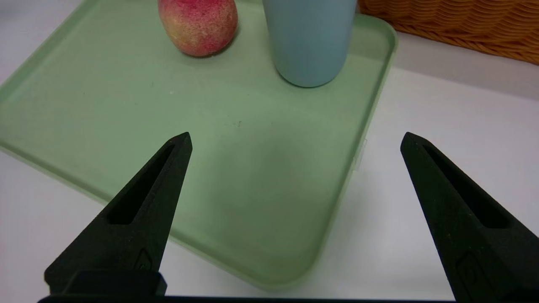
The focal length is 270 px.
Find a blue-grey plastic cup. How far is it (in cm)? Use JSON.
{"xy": [309, 23], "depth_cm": 18.5}
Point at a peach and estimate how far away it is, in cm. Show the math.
Location: (199, 21)
Endpoints: (164, 28), (236, 28)
Apparent span = 236 - 164 = 72 px
Actual span: about 6.9 cm
Depth = focal length * actual span / apparent span = 270 * 6.9 / 72 = 25.9 cm
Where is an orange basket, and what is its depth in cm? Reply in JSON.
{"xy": [491, 26], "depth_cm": 22.3}
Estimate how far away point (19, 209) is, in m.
0.25
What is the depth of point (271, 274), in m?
0.20
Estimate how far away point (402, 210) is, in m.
0.21
